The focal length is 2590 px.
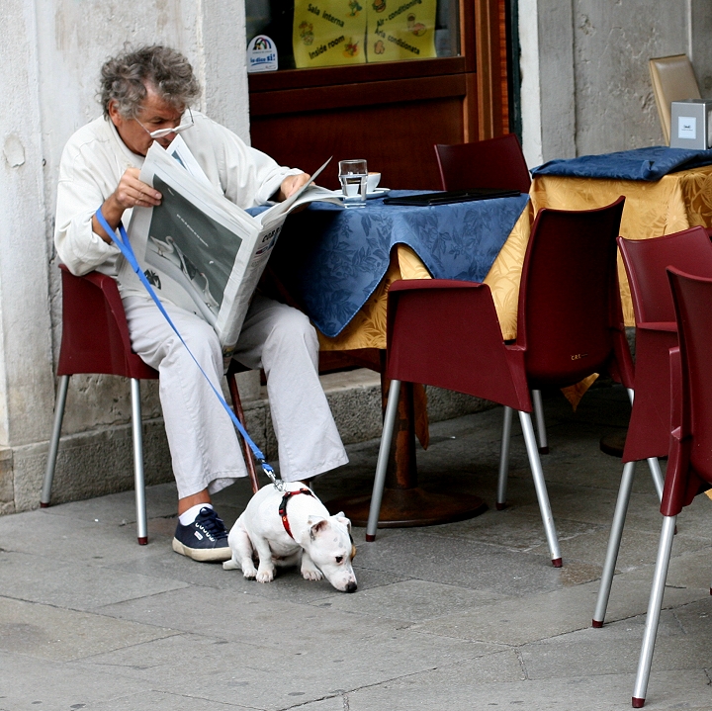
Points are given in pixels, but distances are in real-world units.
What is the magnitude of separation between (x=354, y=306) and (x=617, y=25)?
17.9 feet

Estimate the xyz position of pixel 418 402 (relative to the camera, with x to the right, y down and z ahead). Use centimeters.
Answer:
(22, 17, 920)

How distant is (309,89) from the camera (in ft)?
37.6

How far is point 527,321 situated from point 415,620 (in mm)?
1201

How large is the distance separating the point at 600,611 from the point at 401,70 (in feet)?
19.1

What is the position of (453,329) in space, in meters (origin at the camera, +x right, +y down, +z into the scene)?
(0.30, -0.08, 7.93)

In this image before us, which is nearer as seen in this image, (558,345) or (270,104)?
(558,345)

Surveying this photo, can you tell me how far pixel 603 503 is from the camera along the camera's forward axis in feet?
30.5

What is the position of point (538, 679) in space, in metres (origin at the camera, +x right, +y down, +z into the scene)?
(0.42, 0.75, 5.97)

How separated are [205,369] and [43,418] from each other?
4.65 feet

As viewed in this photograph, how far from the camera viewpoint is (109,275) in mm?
8810

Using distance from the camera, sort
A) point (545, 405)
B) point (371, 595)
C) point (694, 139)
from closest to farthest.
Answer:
point (371, 595), point (694, 139), point (545, 405)

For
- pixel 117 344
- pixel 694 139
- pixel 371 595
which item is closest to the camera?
pixel 371 595

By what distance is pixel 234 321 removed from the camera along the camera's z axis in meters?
8.42

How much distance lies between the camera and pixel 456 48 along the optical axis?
496 inches

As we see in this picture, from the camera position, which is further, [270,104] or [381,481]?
[270,104]

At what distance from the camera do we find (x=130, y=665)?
21.0 feet

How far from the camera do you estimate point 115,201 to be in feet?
27.1

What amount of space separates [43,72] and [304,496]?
8.87ft

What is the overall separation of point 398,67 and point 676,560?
15.3 ft

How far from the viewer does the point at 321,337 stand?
8.81 meters

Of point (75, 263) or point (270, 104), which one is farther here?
point (270, 104)

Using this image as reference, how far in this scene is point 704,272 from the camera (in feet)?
22.3
